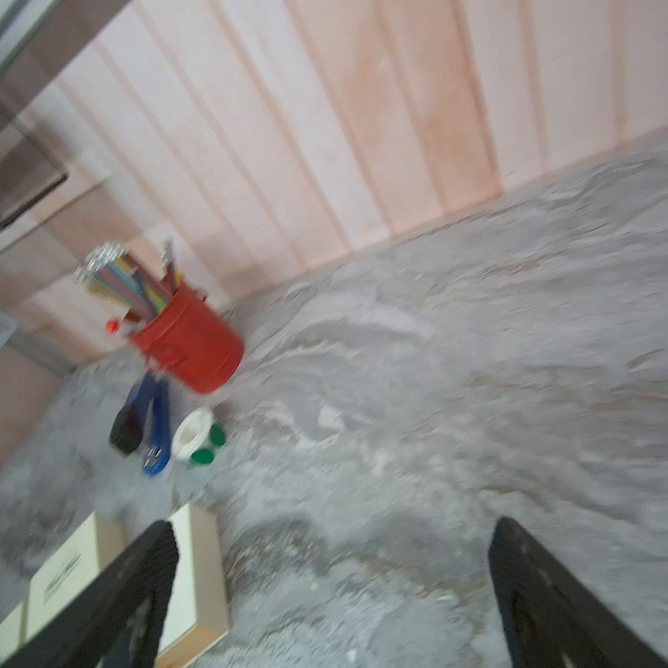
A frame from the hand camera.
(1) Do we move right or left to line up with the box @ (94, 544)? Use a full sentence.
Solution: In this image, the box @ (94, 544) sits on the gripper's left.
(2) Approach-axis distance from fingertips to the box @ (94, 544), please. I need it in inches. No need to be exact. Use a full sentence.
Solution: In the gripper's forward direction, the gap from the tips to the box @ (94, 544) measures 7 inches.
